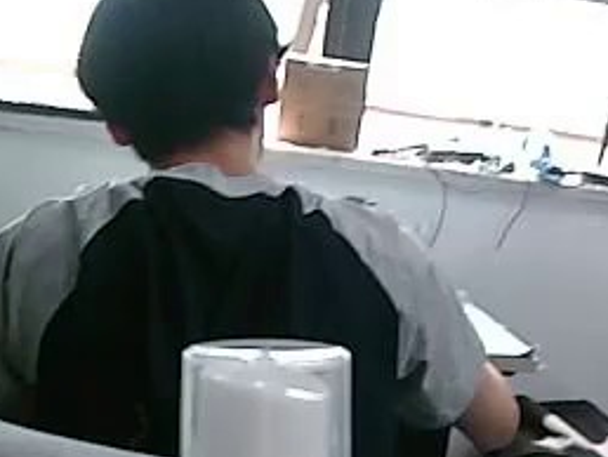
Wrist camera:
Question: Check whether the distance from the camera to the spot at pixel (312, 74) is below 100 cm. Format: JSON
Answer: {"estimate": false}

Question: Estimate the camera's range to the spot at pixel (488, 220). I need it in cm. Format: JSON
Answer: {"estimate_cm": 247}

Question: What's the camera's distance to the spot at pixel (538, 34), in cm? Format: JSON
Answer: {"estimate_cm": 253}

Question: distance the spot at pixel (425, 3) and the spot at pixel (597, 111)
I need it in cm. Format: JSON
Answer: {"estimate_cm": 49}

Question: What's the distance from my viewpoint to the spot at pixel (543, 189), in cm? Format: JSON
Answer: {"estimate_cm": 248}

